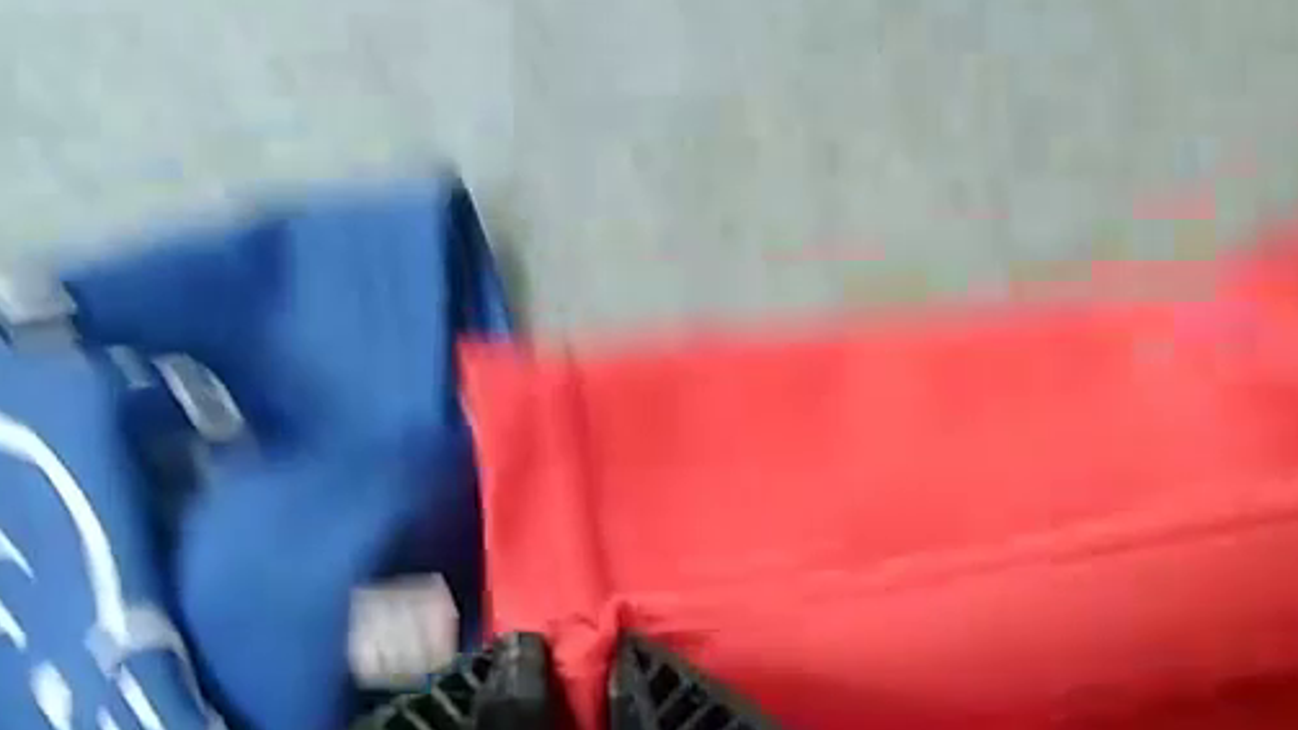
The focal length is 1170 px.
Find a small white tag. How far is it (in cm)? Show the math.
Location: (406, 620)
Edge pixels: (349, 631), (458, 631)
Size in the image = 458 − 349 = 109 px
Physical size ≈ 1.7 cm
Depth = focal length × physical size ÷ size in the image = 1170 × 1.7 ÷ 109 = 18.2 cm
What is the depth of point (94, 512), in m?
0.193
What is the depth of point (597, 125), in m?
0.256
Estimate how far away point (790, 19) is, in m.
0.256
